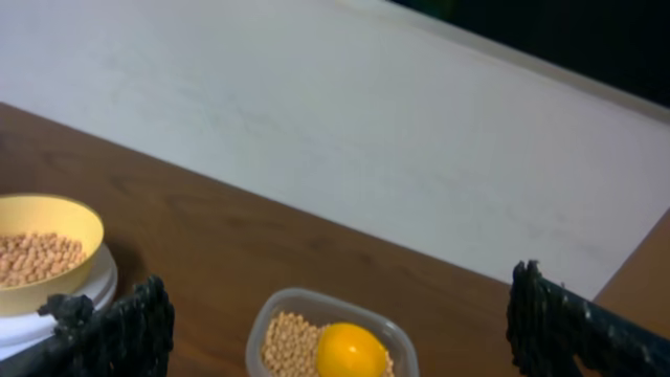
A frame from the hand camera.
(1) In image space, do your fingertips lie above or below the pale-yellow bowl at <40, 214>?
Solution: below
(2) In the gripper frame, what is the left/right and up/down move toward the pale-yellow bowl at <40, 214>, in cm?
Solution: 29.1 cm to the left, 9.2 cm down
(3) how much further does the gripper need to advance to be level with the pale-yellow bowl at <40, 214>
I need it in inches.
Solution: 8.6 in
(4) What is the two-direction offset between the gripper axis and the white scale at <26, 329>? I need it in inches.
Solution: 9.6 in to the left, 5.7 in down
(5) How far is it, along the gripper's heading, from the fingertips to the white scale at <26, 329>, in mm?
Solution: 125 mm
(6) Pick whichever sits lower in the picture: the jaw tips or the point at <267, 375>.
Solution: the point at <267, 375>
